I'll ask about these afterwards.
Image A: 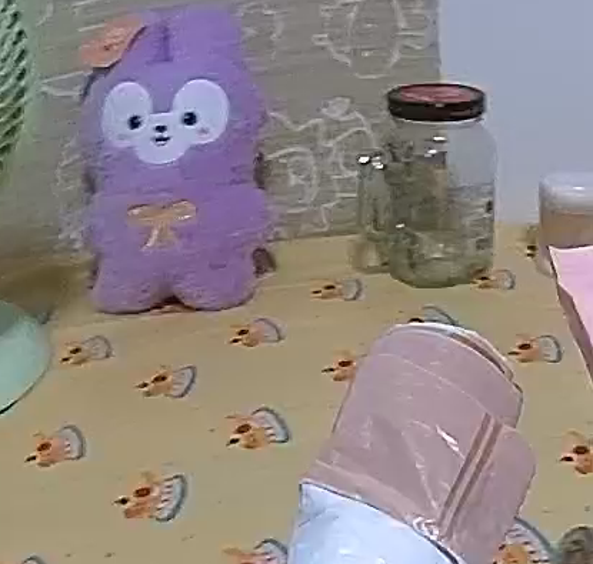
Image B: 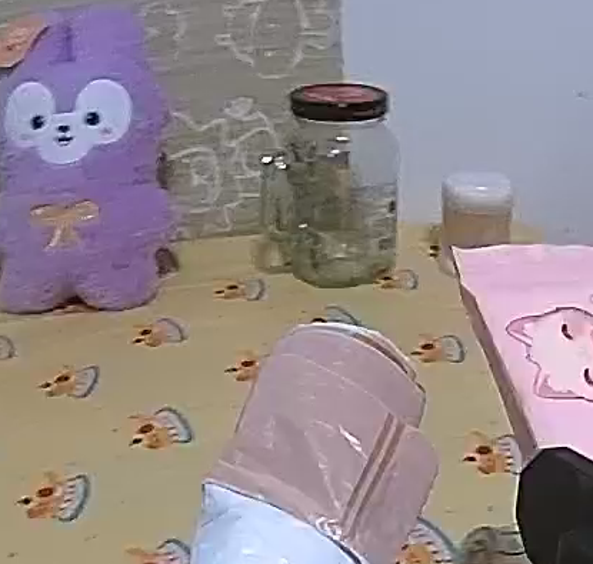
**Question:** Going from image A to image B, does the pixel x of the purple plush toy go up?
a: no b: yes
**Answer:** a

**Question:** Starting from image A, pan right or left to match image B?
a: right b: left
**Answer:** a

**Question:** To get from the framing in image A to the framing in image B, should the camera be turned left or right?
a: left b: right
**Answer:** b

